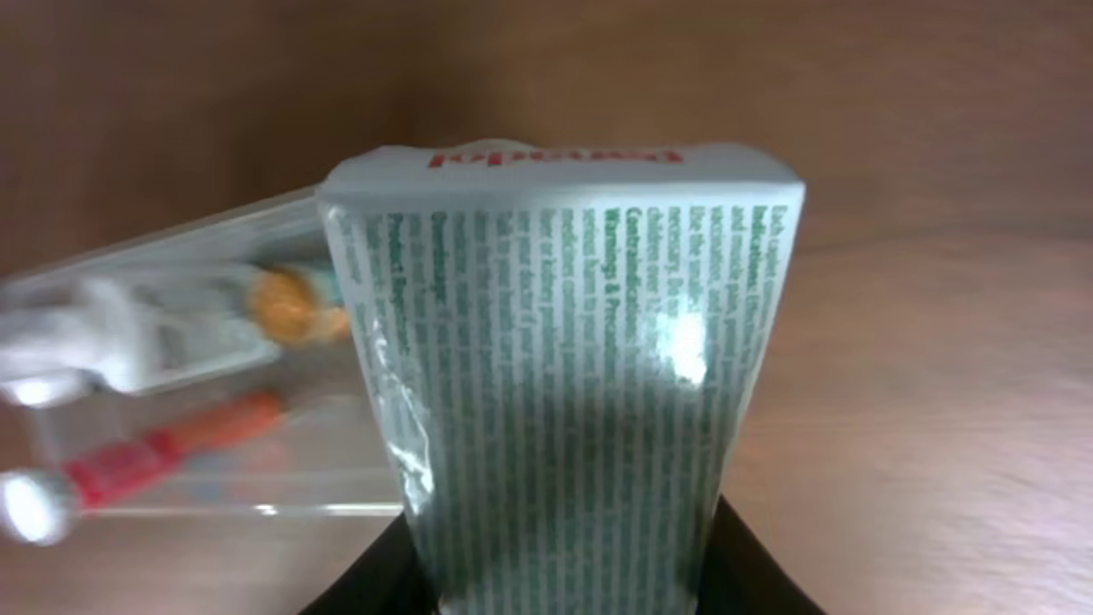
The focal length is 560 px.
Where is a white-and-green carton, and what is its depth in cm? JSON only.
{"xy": [564, 274], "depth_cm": 5.9}
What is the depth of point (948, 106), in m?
0.23
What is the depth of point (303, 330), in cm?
28.8
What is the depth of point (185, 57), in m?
0.36
